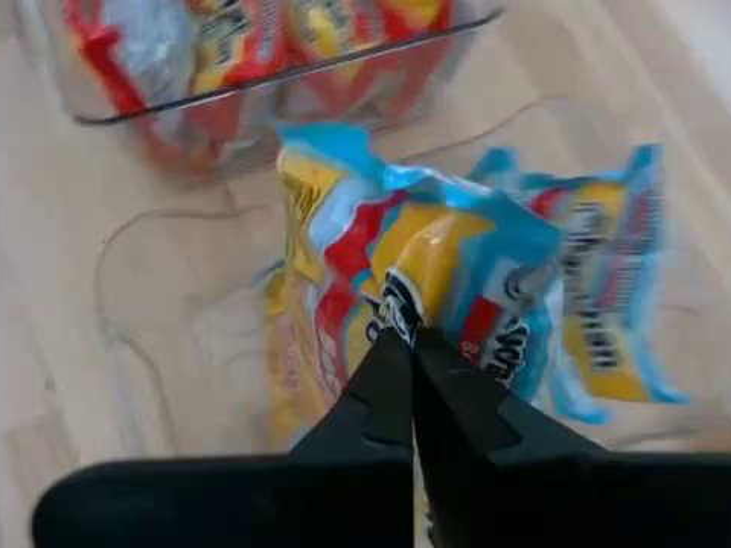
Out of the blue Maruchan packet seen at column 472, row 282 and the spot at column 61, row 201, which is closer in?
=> The blue Maruchan packet seen at column 472, row 282.
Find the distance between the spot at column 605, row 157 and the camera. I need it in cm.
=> 36.6 centimeters.
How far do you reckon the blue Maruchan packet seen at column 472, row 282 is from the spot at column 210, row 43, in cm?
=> 23.9 centimeters.
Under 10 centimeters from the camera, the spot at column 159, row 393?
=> No.
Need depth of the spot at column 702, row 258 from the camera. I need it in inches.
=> 13.8 inches.
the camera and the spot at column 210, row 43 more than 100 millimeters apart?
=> Yes.
